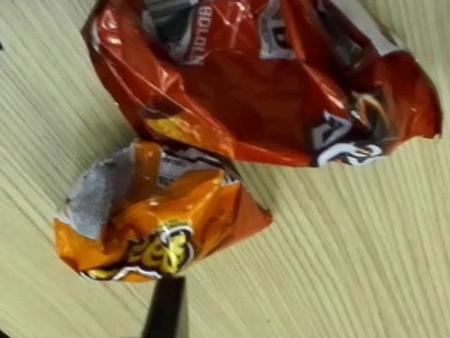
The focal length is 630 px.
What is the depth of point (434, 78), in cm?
28.8
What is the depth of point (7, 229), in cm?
37.6
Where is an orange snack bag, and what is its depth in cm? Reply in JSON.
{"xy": [158, 209], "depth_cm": 26.3}
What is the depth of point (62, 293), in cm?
42.2
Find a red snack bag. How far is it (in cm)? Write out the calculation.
Position in the image: (253, 69)
Edge pixels: (92, 59), (423, 71)
Size in the image = sqrt((423 - 92)^2 + (71 - 59)^2) = 331 px
Physical size ≈ 12.1 cm
Distance = focal length * physical size / size in the image = 630 * 12.1 / 331 = 23.0 cm
